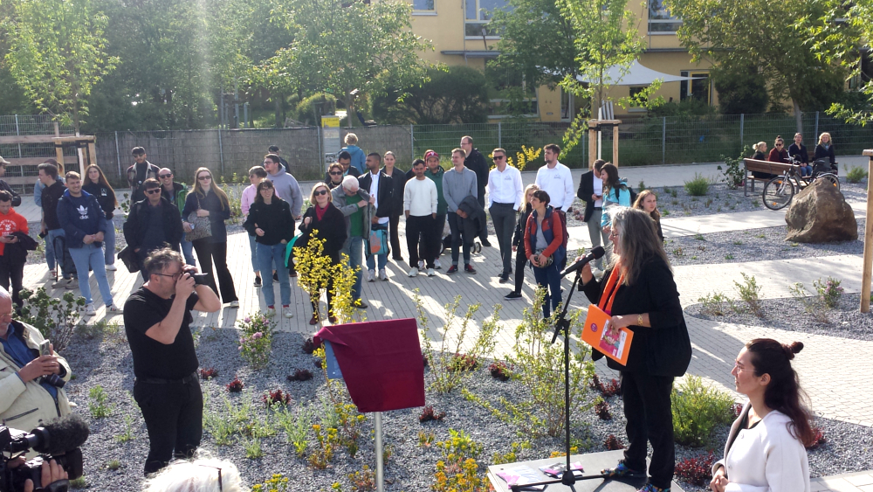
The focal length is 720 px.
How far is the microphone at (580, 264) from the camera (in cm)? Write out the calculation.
Edge pixels: (560, 273), (604, 248)
True size across the view ≈ 30.8 cm
Size in pixels = sqrt((604 - 560)^2 + (273 - 248)^2) = 51 px
Distance from the camera = focal length * true size / size in pixels = 720 * 30.8 / 51 = 434.8 cm
